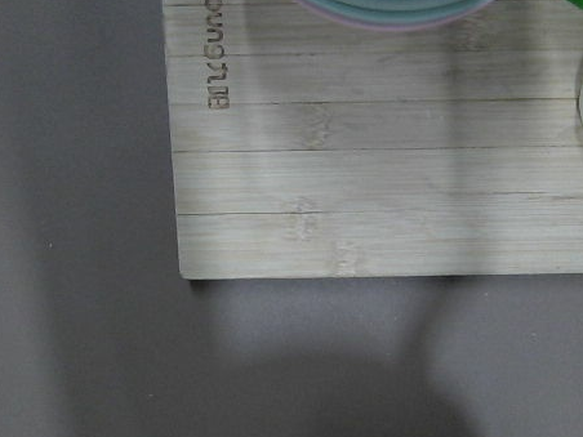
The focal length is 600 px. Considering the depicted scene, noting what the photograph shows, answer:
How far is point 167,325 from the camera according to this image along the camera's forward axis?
32.5cm

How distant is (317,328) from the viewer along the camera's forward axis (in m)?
0.32

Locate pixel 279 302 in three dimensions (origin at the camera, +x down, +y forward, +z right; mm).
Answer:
(45, 319, -6)

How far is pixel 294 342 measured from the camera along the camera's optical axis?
12.68 inches

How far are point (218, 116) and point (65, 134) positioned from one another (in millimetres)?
81

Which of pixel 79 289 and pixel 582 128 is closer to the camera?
pixel 582 128

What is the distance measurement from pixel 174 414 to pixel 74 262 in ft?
0.33

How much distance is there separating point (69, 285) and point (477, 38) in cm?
24.3

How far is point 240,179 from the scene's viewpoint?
0.30 m

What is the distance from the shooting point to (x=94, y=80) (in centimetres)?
30.2

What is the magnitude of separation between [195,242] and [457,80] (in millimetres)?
151

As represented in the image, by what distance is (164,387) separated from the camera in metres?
0.33

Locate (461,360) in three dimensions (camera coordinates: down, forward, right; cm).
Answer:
(7.7, 31.8, 9.2)

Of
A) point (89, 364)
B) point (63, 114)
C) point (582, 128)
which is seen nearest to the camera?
point (582, 128)

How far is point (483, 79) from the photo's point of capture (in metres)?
0.28

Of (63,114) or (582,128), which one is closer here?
(582,128)

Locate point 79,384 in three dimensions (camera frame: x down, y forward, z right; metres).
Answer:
(0.092, 0.334, -0.117)

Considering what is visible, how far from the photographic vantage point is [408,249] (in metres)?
0.30

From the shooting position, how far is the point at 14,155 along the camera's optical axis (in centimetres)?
31.2

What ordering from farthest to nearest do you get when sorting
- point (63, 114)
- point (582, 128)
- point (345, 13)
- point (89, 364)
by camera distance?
point (89, 364) > point (63, 114) > point (582, 128) > point (345, 13)

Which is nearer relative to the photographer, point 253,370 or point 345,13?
point 345,13

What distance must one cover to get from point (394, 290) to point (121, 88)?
173 millimetres

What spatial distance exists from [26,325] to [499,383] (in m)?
0.26
